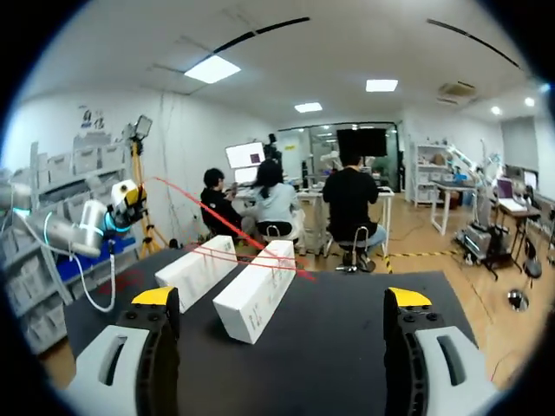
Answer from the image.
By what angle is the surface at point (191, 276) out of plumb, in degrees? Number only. 0
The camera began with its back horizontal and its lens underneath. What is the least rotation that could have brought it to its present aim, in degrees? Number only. 77
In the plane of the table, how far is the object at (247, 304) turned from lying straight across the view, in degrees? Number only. 67
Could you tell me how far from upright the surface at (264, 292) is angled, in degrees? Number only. 2
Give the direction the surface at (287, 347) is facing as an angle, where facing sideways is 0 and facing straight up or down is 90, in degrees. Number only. 90
